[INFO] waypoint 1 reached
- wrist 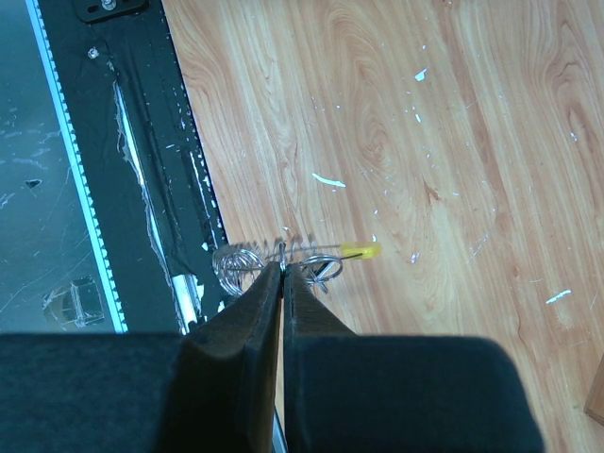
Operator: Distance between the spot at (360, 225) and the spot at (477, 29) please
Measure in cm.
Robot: Around 22.4 cm.
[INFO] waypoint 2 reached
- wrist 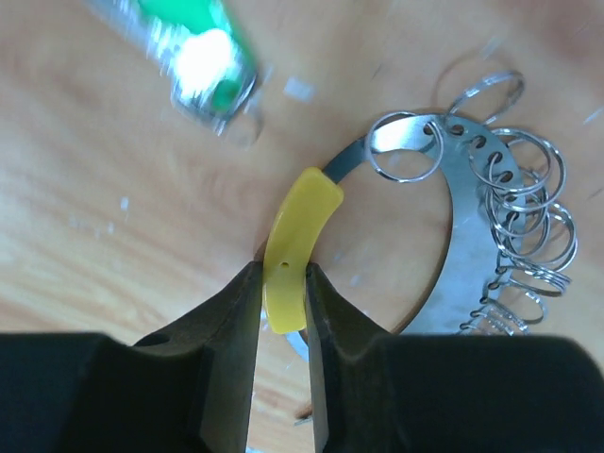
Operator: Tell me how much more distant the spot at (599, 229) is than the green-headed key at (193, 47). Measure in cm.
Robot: The gap is 2.7 cm.
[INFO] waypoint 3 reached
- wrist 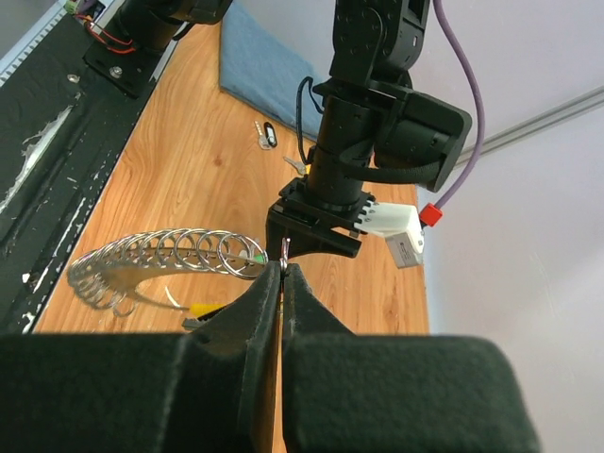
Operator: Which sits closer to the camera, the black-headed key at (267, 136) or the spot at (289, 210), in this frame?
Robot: The spot at (289, 210) is in front.
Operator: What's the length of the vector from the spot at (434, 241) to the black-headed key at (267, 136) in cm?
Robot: Roughly 55.3 cm in a straight line.
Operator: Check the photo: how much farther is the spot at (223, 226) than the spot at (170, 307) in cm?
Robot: 9.2 cm farther.
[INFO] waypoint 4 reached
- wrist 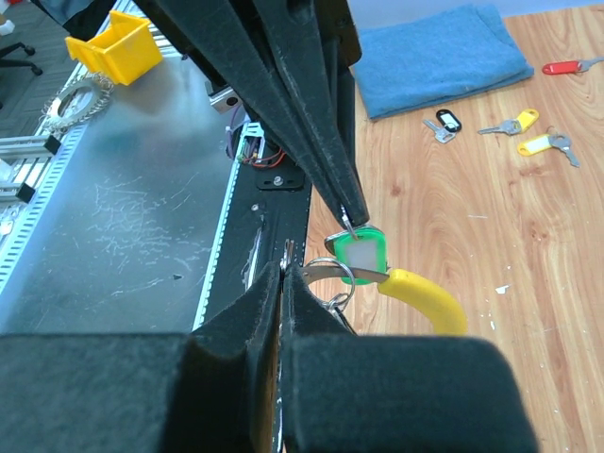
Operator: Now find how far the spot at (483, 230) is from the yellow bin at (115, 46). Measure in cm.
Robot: The distance is about 70.0 cm.
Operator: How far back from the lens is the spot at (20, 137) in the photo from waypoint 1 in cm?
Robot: Roughly 36.3 cm.
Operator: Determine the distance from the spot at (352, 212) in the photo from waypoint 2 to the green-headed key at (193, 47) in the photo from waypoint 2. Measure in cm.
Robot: ~7.4 cm
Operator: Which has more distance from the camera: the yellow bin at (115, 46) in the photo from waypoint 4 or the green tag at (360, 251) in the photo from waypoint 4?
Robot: The yellow bin is the farther one.
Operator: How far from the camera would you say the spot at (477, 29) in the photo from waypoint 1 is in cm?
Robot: I'd estimate 35.7 cm.
